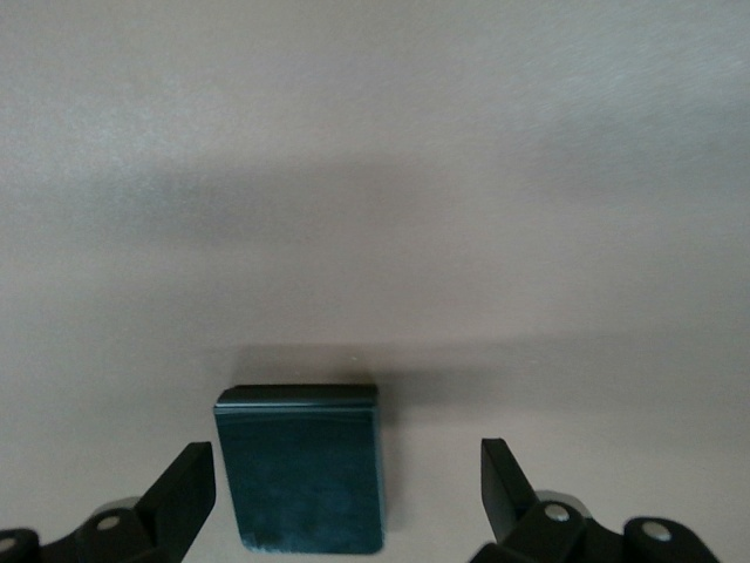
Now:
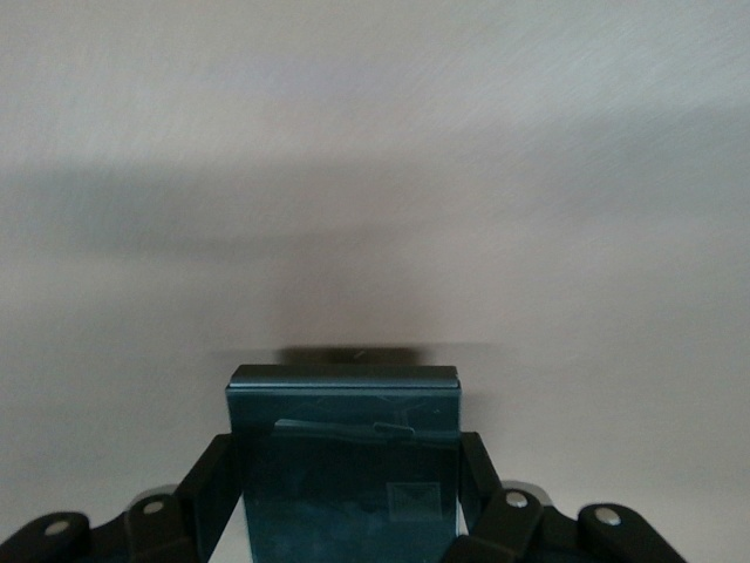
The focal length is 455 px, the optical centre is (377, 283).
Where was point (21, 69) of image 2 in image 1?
[88, 139]
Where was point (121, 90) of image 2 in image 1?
[161, 152]
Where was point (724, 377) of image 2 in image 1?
[668, 378]
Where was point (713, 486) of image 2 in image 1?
[664, 472]
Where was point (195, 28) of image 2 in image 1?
[217, 103]
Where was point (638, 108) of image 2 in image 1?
[577, 154]
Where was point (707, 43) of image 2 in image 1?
[631, 102]
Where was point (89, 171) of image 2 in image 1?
[138, 214]
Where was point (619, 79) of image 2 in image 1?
[560, 131]
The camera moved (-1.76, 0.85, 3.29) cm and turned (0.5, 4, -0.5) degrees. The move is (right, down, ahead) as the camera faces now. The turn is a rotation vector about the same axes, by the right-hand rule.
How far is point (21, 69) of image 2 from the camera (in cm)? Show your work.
Match in image 1: (88, 139)
Lens distortion: small
With the camera's turn undone = (88, 139) rotated by (-0.5, -4, 0.5) degrees = (44, 134)
Shift in y = 134 - 69 = 65 px
Pixels from centre = 134 - 283 = -149 px
Depth = (focal length * move down - pixels from centre * move ahead) / shift = (455 * 0.85 - (-149) * 3.29) / 65 = (386.75 - (-490.21)) / 65 = 876.96 / 65 = 13.5 cm
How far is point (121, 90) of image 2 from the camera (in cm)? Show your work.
Match in image 1: (161, 152)
Lens distortion: small
With the camera's turn undone = (161, 152) rotated by (-0.5, -4, 0.5) degrees = (122, 149)
Shift in y = 149 - 90 = 59 px
Pixels from centre = 149 - 283 = -134 px
Depth = (focal length * move down - pixels from centre * move ahead) / shift = (455 * 0.85 - (-134) * 3.29) / 59 = (386.75 - (-440.86)) / 59 = 827.61 / 59 = 14.0 cm
